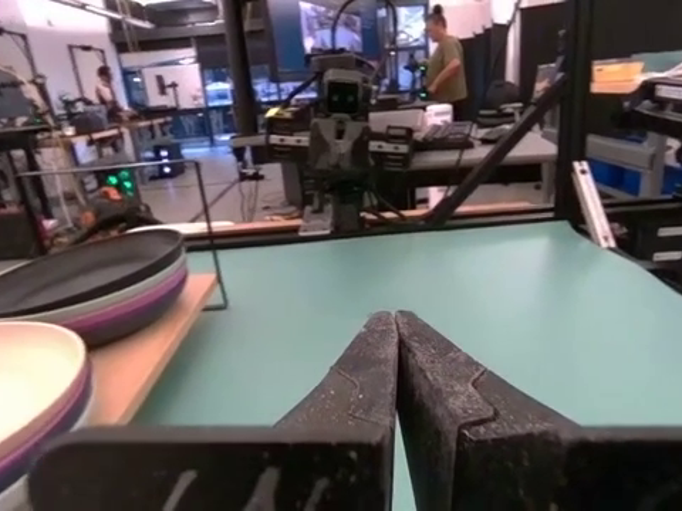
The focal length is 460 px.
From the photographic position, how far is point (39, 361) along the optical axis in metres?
0.31

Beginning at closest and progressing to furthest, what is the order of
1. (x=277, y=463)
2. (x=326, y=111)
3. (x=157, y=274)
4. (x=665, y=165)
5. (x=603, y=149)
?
(x=277, y=463) → (x=157, y=274) → (x=326, y=111) → (x=665, y=165) → (x=603, y=149)

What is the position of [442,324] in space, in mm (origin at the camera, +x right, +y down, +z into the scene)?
(105, 71, 472)

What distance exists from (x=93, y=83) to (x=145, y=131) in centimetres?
60.1

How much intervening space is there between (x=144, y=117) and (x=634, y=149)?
4.03 metres

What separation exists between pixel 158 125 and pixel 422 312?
4.49m

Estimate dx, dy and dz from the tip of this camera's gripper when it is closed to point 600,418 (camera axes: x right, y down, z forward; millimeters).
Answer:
(173, 97, 212)

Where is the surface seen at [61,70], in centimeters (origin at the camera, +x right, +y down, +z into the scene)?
(-255.9, -170.0, 426.4)

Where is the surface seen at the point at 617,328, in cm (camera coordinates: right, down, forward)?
(26.4, 7.0, 42.9)

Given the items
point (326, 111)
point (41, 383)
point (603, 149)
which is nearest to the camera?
point (41, 383)

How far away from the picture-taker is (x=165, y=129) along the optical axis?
443.5 cm

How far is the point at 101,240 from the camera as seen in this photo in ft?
1.70

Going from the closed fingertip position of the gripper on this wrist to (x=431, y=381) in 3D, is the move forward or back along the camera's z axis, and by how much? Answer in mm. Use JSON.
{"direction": "back", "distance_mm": 37}

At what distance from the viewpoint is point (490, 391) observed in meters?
0.07

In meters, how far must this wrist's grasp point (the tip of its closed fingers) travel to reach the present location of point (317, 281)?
0.50

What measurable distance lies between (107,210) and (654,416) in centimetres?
285.0

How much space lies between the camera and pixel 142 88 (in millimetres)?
4339

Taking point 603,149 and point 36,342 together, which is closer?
point 36,342

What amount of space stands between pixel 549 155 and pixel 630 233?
0.28 metres

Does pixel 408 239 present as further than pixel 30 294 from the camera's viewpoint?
Yes

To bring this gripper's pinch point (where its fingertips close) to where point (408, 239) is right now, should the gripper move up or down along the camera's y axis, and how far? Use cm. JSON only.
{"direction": "up", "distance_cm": 4.6}

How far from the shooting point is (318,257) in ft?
2.29

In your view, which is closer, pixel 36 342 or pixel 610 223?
pixel 36 342

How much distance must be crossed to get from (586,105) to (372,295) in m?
0.46

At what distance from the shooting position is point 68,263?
1.634 ft

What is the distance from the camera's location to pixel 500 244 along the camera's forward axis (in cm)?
67.2

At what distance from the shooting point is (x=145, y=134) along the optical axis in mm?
4394
